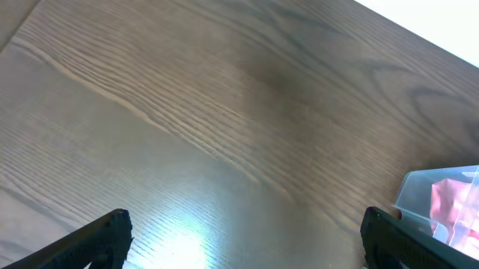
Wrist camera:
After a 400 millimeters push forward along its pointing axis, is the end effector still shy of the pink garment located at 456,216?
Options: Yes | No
No
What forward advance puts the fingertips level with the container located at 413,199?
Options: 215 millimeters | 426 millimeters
215 millimeters
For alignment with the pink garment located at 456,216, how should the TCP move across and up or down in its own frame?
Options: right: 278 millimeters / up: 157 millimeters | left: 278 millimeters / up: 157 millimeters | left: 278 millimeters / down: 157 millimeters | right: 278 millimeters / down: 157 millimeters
right: 278 millimeters / down: 157 millimeters
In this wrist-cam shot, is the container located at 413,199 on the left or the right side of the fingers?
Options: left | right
right
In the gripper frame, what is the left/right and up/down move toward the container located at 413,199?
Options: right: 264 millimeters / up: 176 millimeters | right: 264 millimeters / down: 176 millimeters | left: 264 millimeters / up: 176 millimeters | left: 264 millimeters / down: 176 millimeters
right: 264 millimeters / down: 176 millimeters
